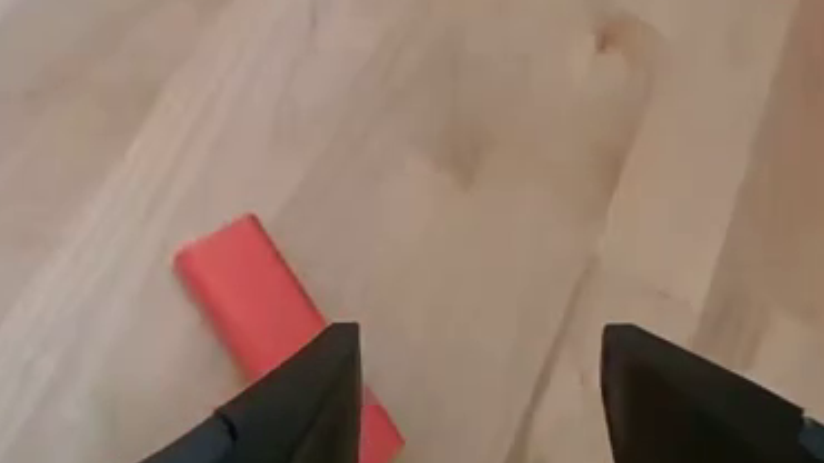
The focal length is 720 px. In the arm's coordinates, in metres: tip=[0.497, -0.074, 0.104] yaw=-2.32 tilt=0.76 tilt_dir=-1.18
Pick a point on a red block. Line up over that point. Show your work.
Red block: pixel (275, 319)
Going straight down, the gripper lands at: (312, 422)
Error right in the picture ≈ -0.015 m
Error up in the picture ≈ 0.025 m
Picture right, in the arm's axes = (cos(yaw), sin(yaw)) = (cos(-2.32), sin(-2.32)) = (-0.681, -0.732)
Picture up, in the arm's axes = (-sin(yaw), cos(yaw)) = (0.732, -0.681)
Move = error right * picture right + error up * picture up = -0.015 * (-0.681, -0.732) + 0.025 * (0.732, -0.681) = (0.029, -0.006) m
Goal = tip + move = (0.497, -0.074) + (0.029, -0.006) = (0.526, -0.080) m
Length of the move = sqrt(0.029^2 + (-0.006)^2) = 0.030 m
Lined up already (within 0.02 m)? 0.030 >= 0.02, so no
